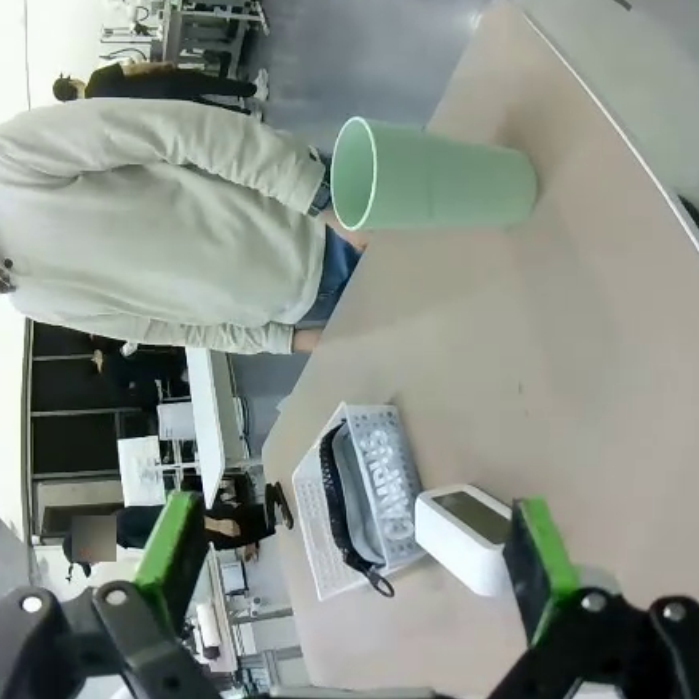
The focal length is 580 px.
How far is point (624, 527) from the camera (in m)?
0.377
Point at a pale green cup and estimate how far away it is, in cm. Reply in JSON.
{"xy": [401, 177], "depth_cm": 40.3}
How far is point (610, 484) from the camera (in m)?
0.393
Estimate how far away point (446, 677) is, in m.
0.620
